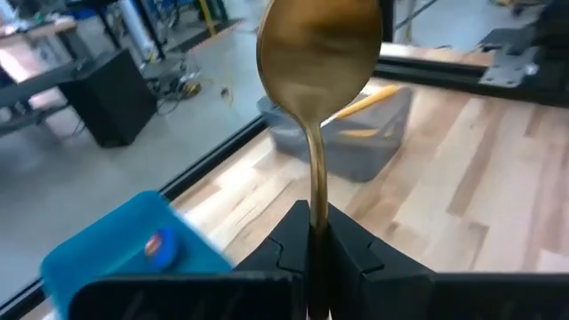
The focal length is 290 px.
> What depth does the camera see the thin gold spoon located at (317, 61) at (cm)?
9.1 centimetres
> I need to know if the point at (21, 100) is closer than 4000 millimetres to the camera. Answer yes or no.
Yes
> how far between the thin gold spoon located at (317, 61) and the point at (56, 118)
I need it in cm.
353.3 centimetres
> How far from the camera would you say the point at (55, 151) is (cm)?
232.1 centimetres
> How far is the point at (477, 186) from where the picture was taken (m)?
0.346 metres
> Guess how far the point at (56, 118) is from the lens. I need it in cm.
277.8 centimetres
